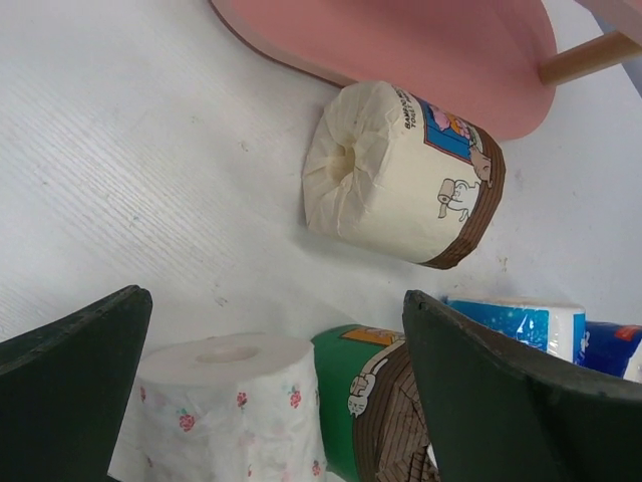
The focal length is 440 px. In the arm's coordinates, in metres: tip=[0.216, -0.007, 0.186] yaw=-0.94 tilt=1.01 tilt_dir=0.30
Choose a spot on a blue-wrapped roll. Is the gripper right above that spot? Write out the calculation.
Blue-wrapped roll: at (629, 353)
Going straight down, the gripper lands at: (169, 279)
Gap right in the picture: about 0.368 m
Gap up in the picture: about -0.064 m
Picture right, in the arm's axes = (cos(yaw), sin(yaw)) = (cos(-0.94), sin(-0.94)) = (0.590, -0.808)
Picture up, in the arm's axes = (-sin(yaw), cos(yaw)) = (0.808, 0.590)
Move = gap right * picture right + gap up * picture up = 0.368 * (0.590, -0.808) + (-0.064) * (0.808, 0.590) = (0.165, -0.335) m
Goal = tip + move = (0.216, -0.007) + (0.165, -0.335) = (0.381, -0.342) m
Distance to move = sqrt(0.165^2 + (-0.335)^2) = 0.373 m
Lined up (within 0.02 m)? 0.373 >= 0.02, so no
